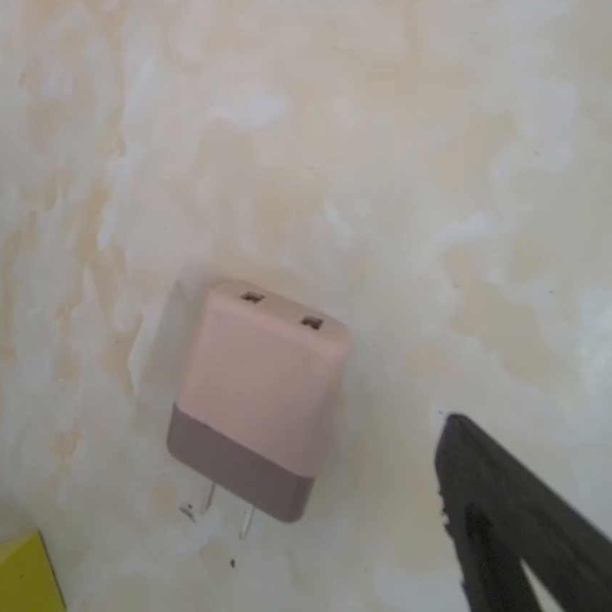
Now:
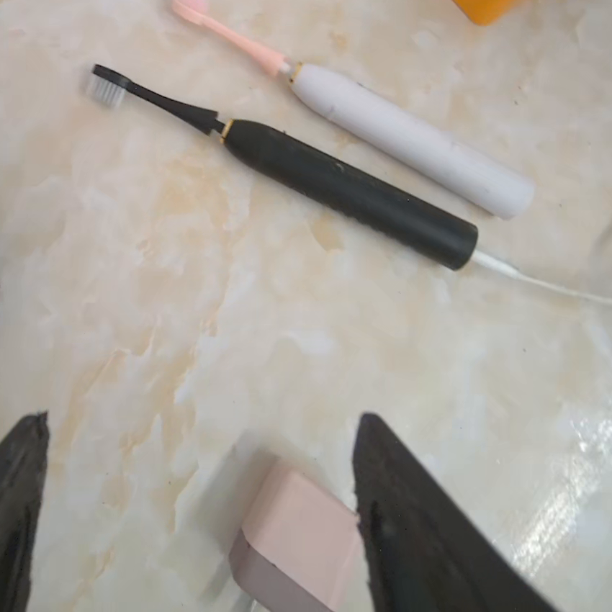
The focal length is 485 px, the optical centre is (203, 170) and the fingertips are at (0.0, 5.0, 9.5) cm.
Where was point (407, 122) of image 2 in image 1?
out of view
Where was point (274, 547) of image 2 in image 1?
[199, 402]
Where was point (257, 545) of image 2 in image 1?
[183, 401]
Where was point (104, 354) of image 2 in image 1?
[18, 220]
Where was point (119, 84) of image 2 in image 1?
out of view
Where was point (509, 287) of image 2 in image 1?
out of view
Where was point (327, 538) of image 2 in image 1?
[271, 374]
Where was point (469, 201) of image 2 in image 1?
out of view
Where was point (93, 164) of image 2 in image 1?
out of view
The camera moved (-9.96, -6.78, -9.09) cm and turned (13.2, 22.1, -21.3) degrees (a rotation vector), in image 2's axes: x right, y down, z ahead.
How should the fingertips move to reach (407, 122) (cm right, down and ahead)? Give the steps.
Same point in image 1: out of view, so can't triangulate
Depth: about 26.0 cm
Right of the camera: about 10.9 cm
Down from the camera: about -2.4 cm
Offset = (right, down, depth) - fingertips = (10.9, -2.4, 26.0) - (0.0, 5.0, 9.5) = (10.9, -7.4, 16.5) cm
Would the fingertips close on that exact spot? no
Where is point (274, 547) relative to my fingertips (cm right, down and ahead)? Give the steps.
Same point in image 1: (199, 402)
Lens distortion: small
With the camera's turn undone = (199, 402) rotated by (-13.2, -22.1, 21.3) degrees = (-154, 538)
Disparity in x = -154 - 274 = -428 px
Pixels from centre = -154 - 203 = -357 px
Depth = (focal length * move right - pixels from centre * move ahead) / disparity = (485 * (-9.96) - (-357) * (-9.09)) / (-428) = (-4830.6 - 3245.13) / (-428) = -8075.73 / (-428) = 18.9 cm
Right of the camera: about 2.8 cm
Down from the camera: about 13.8 cm
Offset = (right, down, depth) - fingertips = (2.8, 13.8, 18.9) - (0.0, 5.0, 9.5) = (2.8, 8.8, 9.4) cm
Would the fingertips close on that exact spot? no
